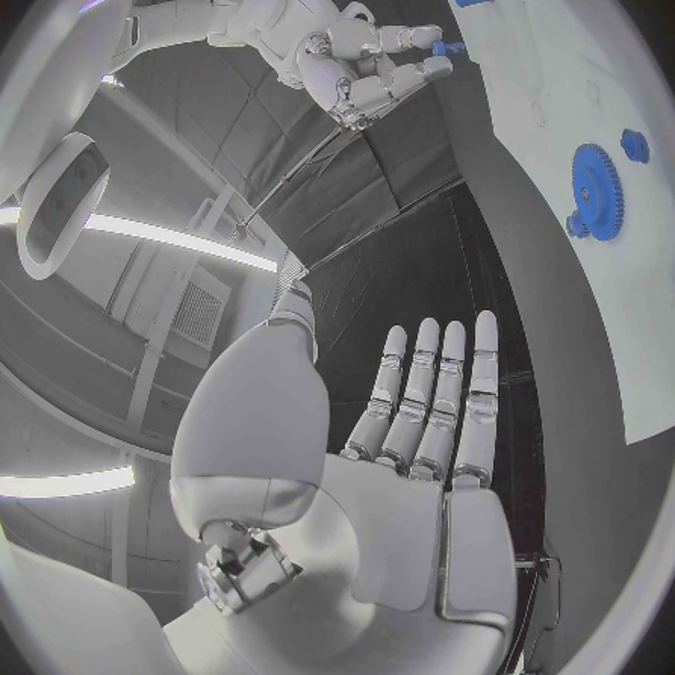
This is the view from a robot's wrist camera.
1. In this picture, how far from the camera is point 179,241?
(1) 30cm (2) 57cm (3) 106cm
3
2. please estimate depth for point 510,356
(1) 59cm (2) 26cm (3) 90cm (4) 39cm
1
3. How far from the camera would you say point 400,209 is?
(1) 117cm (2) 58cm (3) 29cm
1
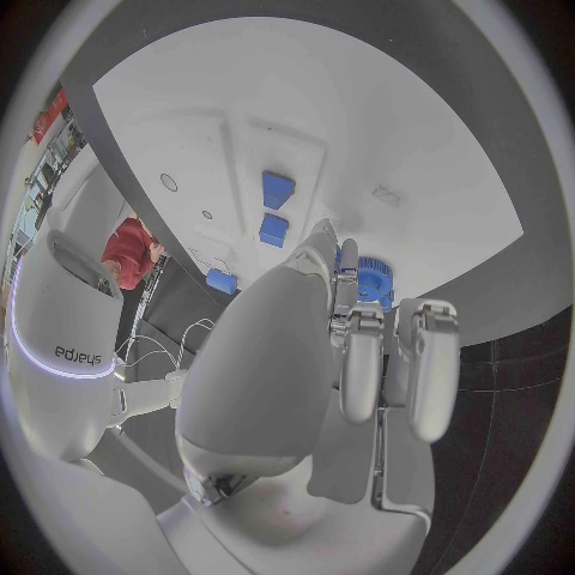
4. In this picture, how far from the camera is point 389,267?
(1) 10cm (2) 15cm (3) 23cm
2
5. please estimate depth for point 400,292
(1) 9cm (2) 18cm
2
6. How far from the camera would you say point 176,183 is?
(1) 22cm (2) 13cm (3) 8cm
2
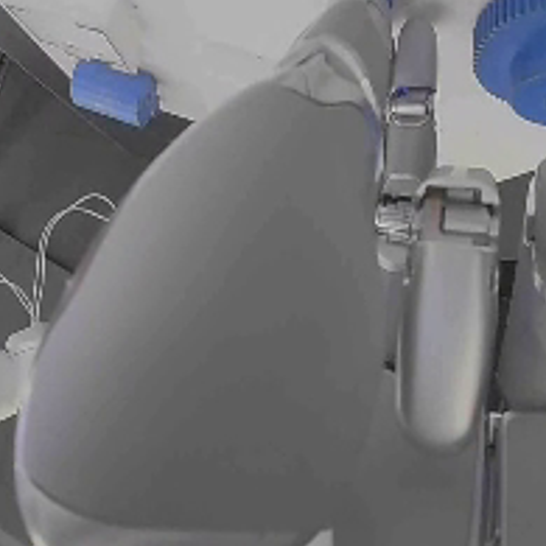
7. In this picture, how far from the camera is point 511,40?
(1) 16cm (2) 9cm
2
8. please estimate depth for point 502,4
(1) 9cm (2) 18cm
1
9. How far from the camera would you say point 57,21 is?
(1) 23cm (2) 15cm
2
